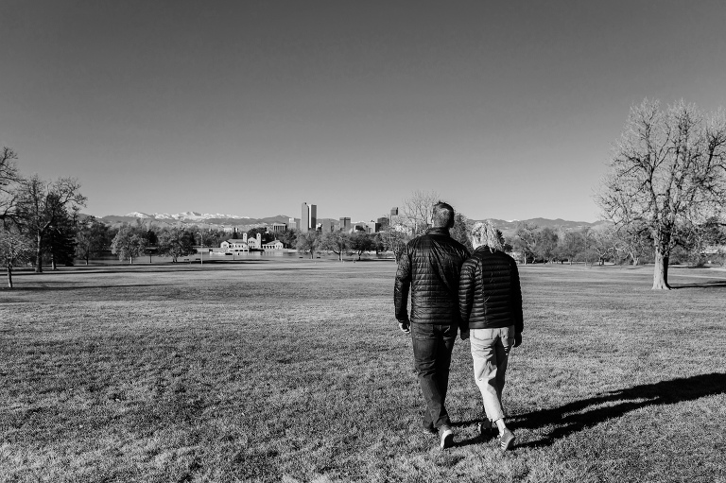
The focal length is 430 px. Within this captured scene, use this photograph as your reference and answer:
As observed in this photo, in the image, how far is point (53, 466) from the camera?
13.7 ft

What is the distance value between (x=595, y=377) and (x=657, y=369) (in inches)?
58.2

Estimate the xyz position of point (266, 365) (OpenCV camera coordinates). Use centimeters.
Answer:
(-181, 231, 812)

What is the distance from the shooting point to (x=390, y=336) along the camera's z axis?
11109 mm

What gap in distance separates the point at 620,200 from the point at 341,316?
68.5 feet

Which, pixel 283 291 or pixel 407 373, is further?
pixel 283 291

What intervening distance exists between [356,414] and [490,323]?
213 centimetres

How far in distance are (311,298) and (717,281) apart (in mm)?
33258

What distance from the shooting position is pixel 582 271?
57062mm

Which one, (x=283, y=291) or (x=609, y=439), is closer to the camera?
(x=609, y=439)

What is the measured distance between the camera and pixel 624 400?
612 centimetres

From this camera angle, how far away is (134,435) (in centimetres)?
491

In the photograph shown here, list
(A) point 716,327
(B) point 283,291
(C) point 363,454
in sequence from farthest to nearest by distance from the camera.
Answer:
(B) point 283,291
(A) point 716,327
(C) point 363,454

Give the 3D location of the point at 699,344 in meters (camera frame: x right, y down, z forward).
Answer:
(7.73, 2.37, 10.00)

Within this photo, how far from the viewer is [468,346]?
9742 millimetres

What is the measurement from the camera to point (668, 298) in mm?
21516

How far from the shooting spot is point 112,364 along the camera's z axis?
807cm

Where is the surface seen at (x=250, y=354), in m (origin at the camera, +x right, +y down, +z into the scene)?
(-2.32, 2.33, 8.93)

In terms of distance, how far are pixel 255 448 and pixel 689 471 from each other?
4223 millimetres

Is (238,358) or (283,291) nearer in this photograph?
(238,358)

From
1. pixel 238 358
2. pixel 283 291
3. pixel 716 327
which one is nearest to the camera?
pixel 238 358

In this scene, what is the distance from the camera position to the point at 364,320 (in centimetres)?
1384

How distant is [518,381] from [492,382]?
8.69 ft
